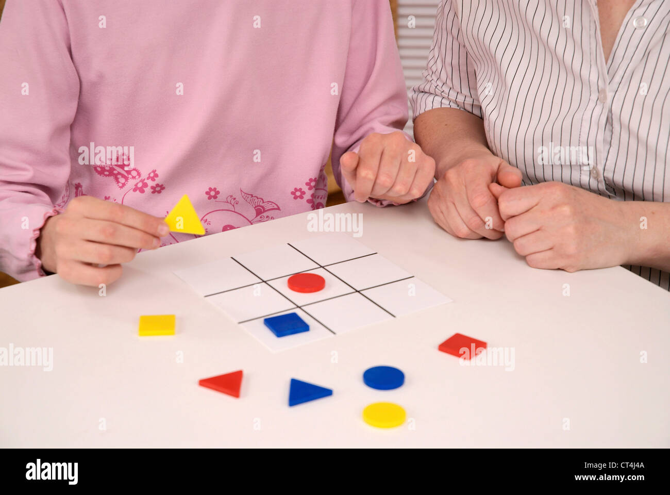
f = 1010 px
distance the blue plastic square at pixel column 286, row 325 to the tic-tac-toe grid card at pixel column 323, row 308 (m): 0.054
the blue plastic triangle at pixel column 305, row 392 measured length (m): 0.036
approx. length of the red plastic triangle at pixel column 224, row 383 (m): 0.036
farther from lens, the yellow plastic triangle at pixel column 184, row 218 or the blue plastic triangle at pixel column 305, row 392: yellow plastic triangle
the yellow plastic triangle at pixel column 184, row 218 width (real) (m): 0.039
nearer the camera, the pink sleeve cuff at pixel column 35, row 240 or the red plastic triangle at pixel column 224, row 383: red plastic triangle
